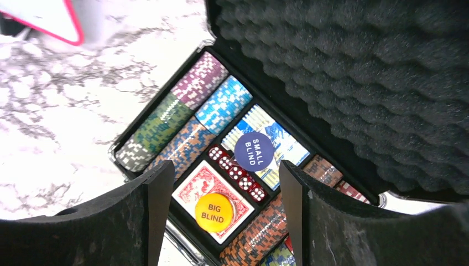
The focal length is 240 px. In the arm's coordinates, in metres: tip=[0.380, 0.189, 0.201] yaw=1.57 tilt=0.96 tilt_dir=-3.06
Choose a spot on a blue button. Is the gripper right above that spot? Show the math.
Blue button: pixel (254, 151)
Where the gripper would land: (246, 159)
Error right in the picture ≈ 0.009 m
Error up in the picture ≈ 0.009 m
Picture right, in the arm's axes = (cos(yaw), sin(yaw)) = (cos(1.57), sin(1.57)) = (0.001, 1.000)
Picture up, in the arm's axes = (-sin(yaw), cos(yaw)) = (-1.000, 0.001)
Move = error right × picture right + error up × picture up = 0.009 × (0.001, 1.000) + 0.009 × (-1.000, 0.001) = (-0.009, 0.009) m
Goal = tip + move = (0.380, 0.189) + (-0.009, 0.009) = (0.371, 0.198) m
Distance to move = √((-0.009)² + 0.009²) = 0.013 m
Lined up (within 0.02 m)? 0.013 < 0.02, so yes
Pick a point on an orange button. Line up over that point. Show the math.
Orange button: pixel (213, 211)
Where the gripper would land: (246, 159)
Error right in the picture ≈ -0.043 m
Error up in the picture ≈ -0.065 m
Picture right, in the arm's axes = (cos(yaw), sin(yaw)) = (cos(1.57), sin(1.57)) = (0.001, 1.000)
Picture up, in the arm's axes = (-sin(yaw), cos(yaw)) = (-1.000, 0.001)
Move = error right × picture right + error up × picture up = -0.043 × (0.001, 1.000) + (-0.065) × (-1.000, 0.001) = (0.065, -0.043) m
Goal = tip + move = (0.380, 0.189) + (0.065, -0.043) = (0.445, 0.146) m
Distance to move = √(0.065² + (-0.043)²) = 0.078 m
Lined up already (within 0.02 m)? 0.078 ≥ 0.02, so no
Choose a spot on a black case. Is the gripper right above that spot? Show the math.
Black case: pixel (359, 66)
Where the gripper would land: (246, 159)
Error right in the picture ≈ 0.094 m
Error up in the picture ≈ 0.068 m
Picture right, in the arm's axes = (cos(yaw), sin(yaw)) = (cos(1.57), sin(1.57)) = (0.001, 1.000)
Picture up, in the arm's axes = (-sin(yaw), cos(yaw)) = (-1.000, 0.001)
Move = error right × picture right + error up × picture up = 0.094 × (0.001, 1.000) + 0.068 × (-1.000, 0.001) = (-0.068, 0.094) m
Goal = tip + move = (0.380, 0.189) + (-0.068, 0.094) = (0.312, 0.283) m
Distance to move = √((-0.068)² + 0.094²) = 0.116 m
Lined up (within 0.02 m)? 0.116 ≥ 0.02, so no
